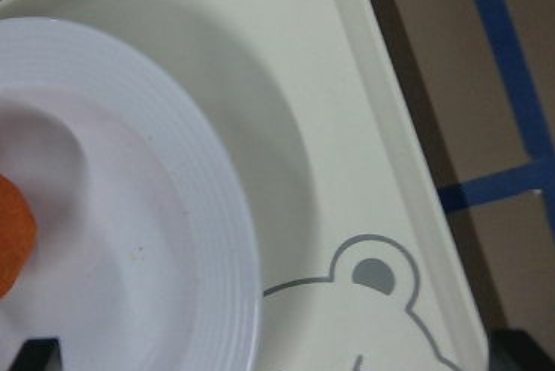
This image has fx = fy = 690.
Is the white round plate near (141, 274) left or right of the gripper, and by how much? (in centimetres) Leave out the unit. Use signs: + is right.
-4.9
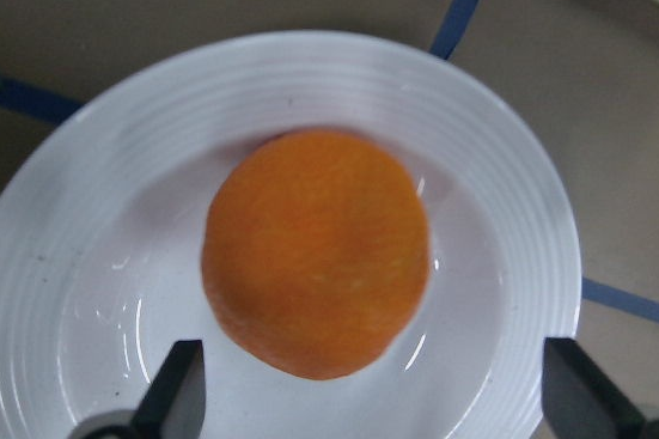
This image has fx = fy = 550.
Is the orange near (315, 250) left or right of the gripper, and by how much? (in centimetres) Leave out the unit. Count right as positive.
-1.5
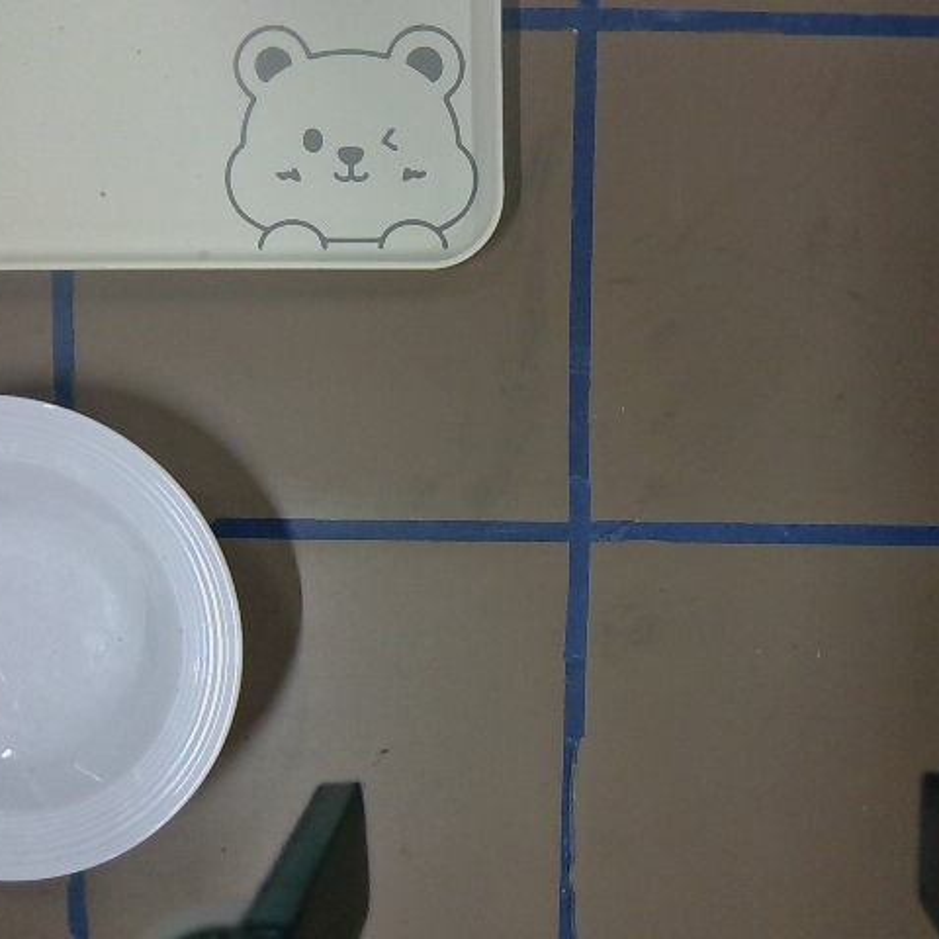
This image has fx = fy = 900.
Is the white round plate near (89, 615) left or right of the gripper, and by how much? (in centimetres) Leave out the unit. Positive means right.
-23.9
